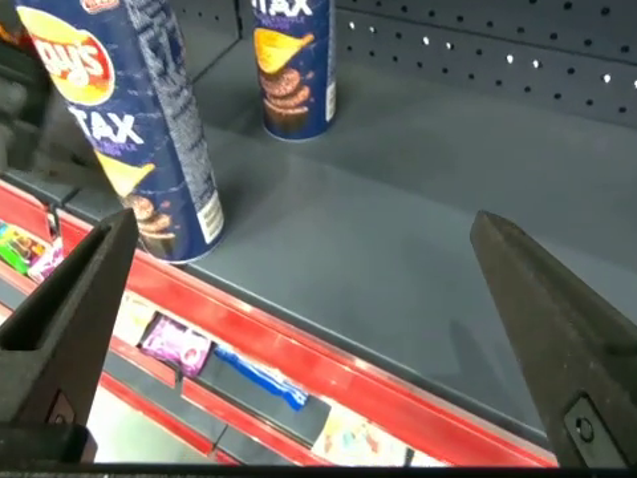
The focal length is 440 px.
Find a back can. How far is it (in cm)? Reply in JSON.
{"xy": [109, 47], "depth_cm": 18.2}
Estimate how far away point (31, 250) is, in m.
0.851
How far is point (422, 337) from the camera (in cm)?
26.9
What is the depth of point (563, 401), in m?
0.085
